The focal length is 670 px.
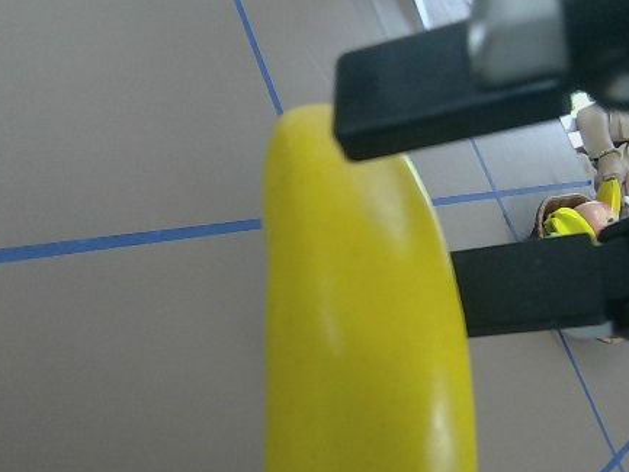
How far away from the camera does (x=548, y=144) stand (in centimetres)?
121.6

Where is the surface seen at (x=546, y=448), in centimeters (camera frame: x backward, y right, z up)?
(-81.1, 27.8, -25.4)

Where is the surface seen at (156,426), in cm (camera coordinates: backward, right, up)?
(-47.3, -11.1, -13.4)

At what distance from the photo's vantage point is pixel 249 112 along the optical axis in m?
0.677

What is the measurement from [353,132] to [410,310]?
1.60 inches

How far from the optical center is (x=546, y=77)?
11.8 centimetres

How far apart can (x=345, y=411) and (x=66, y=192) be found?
0.409m

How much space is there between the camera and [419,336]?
14.3cm

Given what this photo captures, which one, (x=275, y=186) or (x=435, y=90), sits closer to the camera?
(x=435, y=90)

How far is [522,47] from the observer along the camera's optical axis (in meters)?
0.116

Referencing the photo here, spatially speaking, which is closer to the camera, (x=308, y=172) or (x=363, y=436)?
(x=363, y=436)

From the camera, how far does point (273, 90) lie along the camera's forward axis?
2.366 ft

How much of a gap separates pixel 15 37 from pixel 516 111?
49.6 centimetres

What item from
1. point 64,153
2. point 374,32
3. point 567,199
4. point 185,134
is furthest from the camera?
point 567,199

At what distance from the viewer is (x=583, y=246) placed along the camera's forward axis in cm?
20.6

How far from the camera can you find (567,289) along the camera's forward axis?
0.659 feet

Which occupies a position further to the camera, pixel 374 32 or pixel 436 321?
pixel 374 32

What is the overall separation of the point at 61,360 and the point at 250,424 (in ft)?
0.520

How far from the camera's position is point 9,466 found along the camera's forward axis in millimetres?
397

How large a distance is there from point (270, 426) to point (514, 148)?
1027mm

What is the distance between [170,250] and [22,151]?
133 millimetres

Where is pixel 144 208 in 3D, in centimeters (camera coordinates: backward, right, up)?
(-54.1, -13.7, 2.2)

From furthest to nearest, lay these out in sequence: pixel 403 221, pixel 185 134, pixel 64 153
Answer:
pixel 185 134 → pixel 64 153 → pixel 403 221
